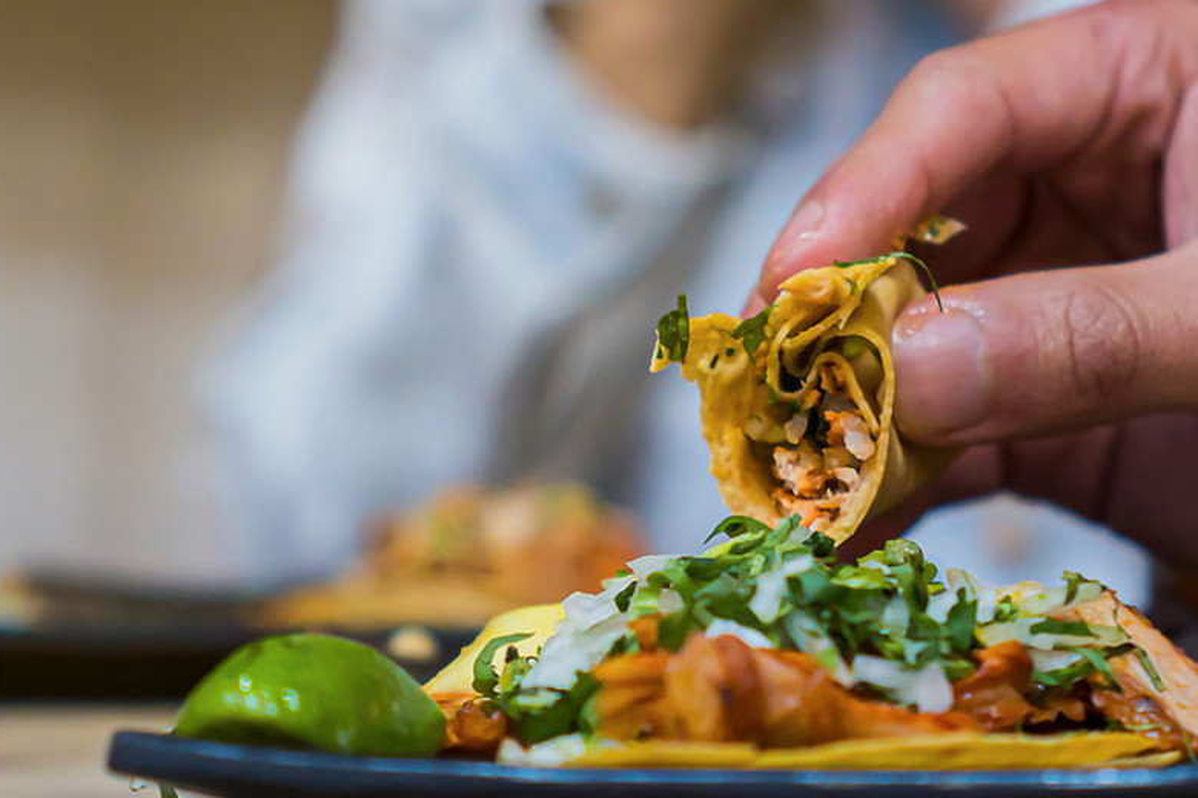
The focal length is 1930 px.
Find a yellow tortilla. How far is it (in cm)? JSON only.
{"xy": [822, 752], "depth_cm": 27.6}
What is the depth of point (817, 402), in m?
0.38
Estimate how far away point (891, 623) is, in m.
0.32
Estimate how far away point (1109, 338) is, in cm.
40.3
